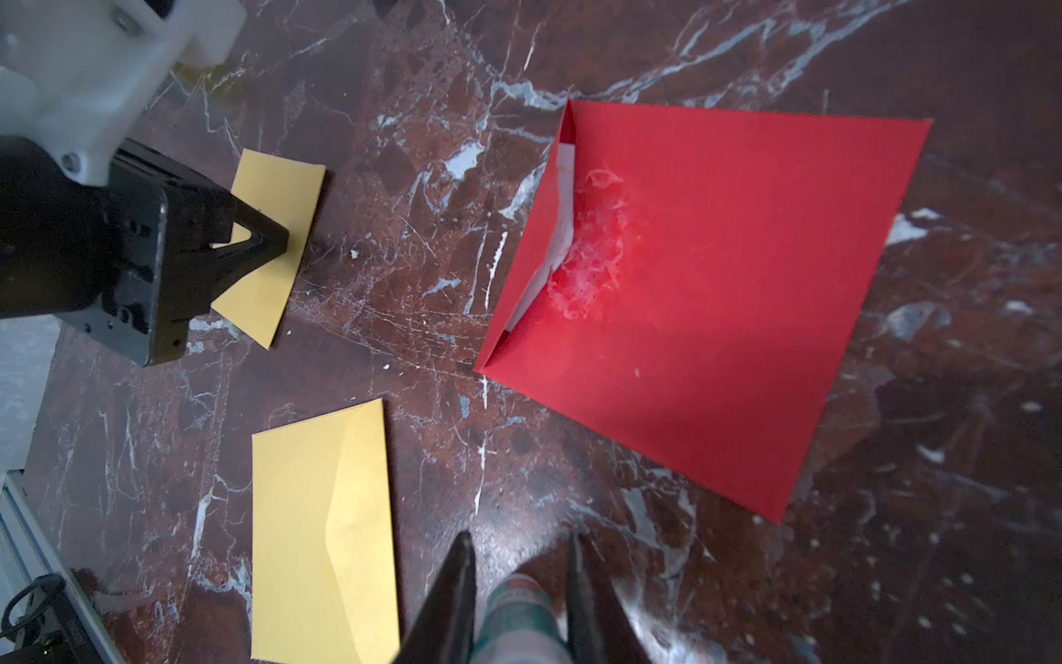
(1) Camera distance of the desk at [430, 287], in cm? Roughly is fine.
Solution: 18
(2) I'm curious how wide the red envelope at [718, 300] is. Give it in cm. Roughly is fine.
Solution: 11
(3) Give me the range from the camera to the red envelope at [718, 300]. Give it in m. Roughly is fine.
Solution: 0.12
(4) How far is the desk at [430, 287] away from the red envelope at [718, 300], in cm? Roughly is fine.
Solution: 12
